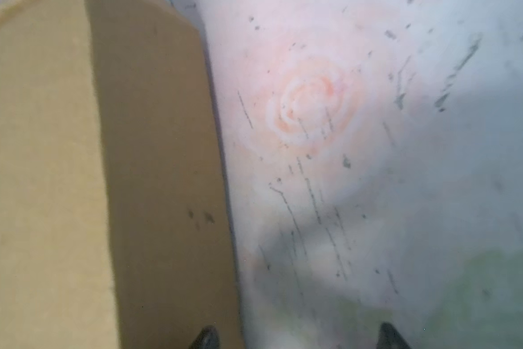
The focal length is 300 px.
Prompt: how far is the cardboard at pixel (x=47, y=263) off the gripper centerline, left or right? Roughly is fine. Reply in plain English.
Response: 7 cm to the left, approximately.

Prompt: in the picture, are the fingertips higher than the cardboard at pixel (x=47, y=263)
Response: No.

